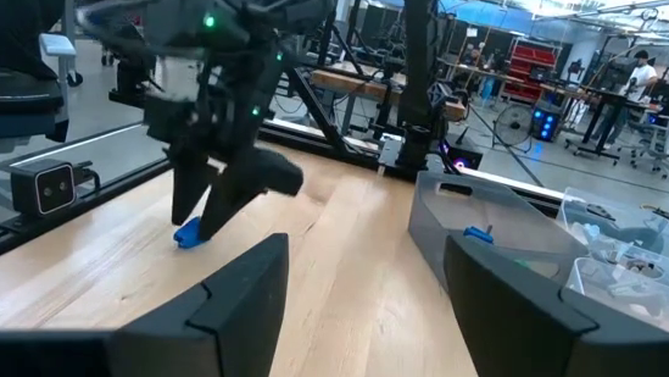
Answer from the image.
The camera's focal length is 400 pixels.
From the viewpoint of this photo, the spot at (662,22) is 4.04 metres away.
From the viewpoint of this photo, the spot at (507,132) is 4.13 metres away.
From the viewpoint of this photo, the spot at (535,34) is 4.28 metres away.
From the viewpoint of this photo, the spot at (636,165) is 4.27 metres away.
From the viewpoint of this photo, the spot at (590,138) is 4.37 metres away.
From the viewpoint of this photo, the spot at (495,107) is 4.24 metres away.
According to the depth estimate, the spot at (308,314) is 0.35 metres from the camera.
